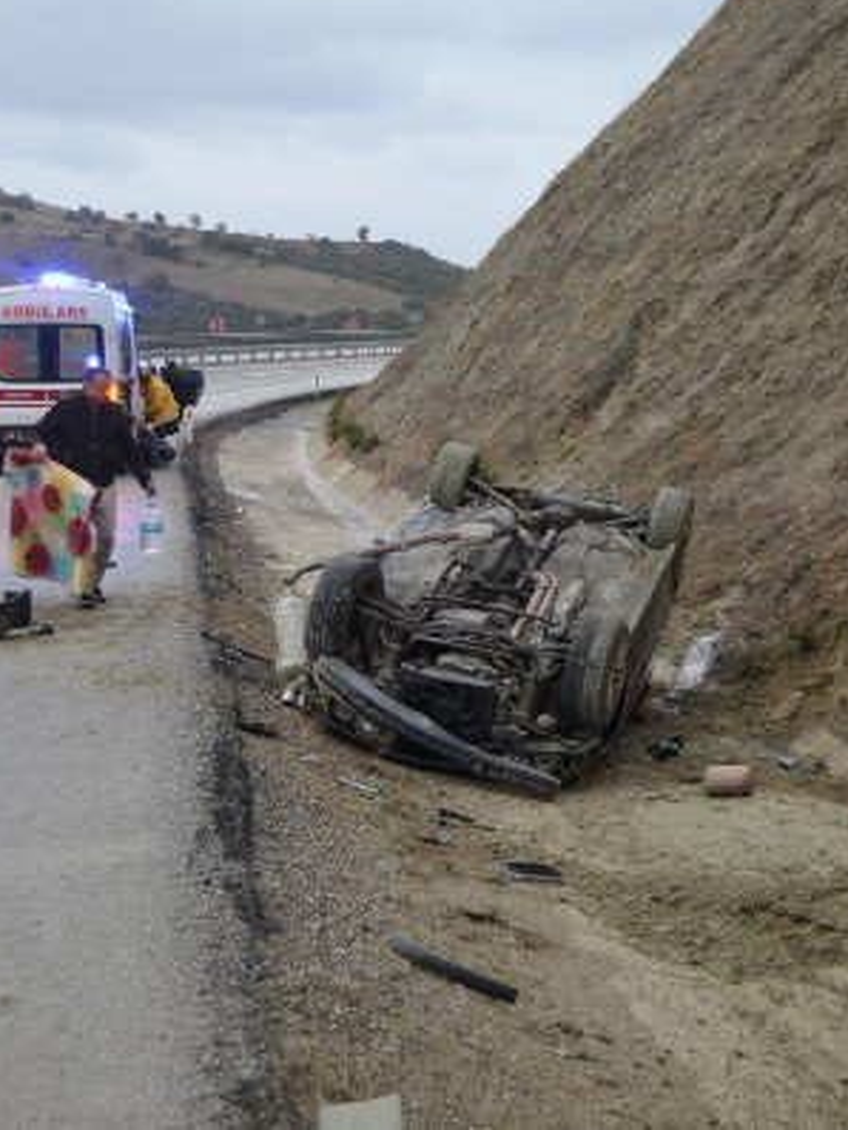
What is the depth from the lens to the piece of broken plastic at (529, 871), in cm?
782.0
